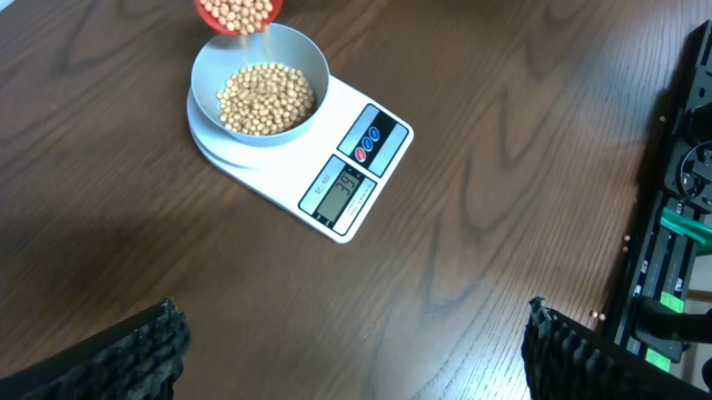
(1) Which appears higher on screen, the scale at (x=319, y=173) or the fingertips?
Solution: the scale at (x=319, y=173)
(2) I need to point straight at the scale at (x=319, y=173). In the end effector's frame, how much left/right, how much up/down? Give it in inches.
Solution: 1.6 left; 2.5 down
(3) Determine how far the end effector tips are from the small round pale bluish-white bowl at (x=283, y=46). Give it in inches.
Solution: 12.8
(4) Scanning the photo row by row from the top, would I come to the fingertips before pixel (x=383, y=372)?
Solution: yes
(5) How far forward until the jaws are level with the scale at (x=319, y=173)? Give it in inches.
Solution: 10.5
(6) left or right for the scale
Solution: left
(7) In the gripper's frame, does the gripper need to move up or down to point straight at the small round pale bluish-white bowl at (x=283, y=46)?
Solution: up
